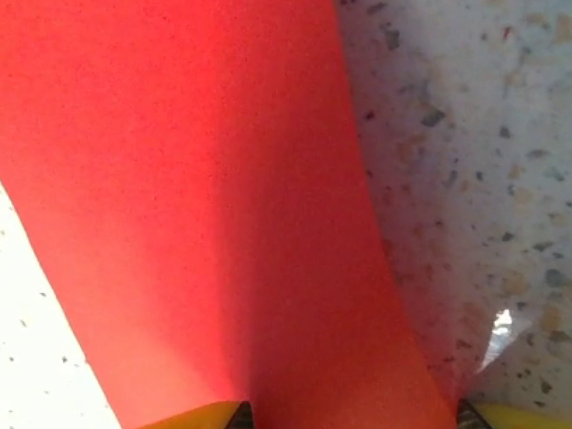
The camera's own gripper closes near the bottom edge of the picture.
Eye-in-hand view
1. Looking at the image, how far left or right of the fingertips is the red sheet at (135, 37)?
Left: 3.6 cm
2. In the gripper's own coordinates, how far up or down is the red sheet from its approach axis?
Up: 6.0 cm
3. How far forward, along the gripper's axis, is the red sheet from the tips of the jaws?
Around 2.6 cm
